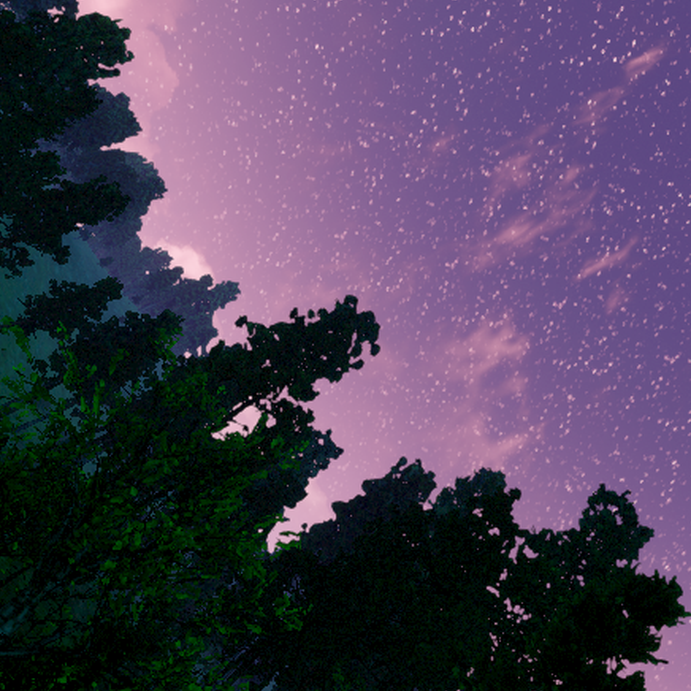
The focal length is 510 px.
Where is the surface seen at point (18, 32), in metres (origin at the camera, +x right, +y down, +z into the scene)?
(-41.62, -39.43, 76.94)

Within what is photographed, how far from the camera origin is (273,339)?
78.1 m

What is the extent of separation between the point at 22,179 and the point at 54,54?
2004cm

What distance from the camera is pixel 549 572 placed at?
146 feet

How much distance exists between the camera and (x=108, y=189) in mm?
84772

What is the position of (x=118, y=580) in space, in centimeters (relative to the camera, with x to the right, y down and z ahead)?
(-384, 414, 871)

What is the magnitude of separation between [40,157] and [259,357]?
4118cm

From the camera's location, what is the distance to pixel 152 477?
33.2 feet

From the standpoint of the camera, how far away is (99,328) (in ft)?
279

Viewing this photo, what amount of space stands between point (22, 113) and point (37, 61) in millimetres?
7272

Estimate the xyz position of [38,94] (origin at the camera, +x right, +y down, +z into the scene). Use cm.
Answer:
(-3919, -3160, 7595)

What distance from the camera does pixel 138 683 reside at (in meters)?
8.37

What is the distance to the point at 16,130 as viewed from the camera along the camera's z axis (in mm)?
73998

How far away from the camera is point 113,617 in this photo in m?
12.1

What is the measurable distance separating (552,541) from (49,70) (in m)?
90.6

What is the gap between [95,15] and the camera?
87.2 metres
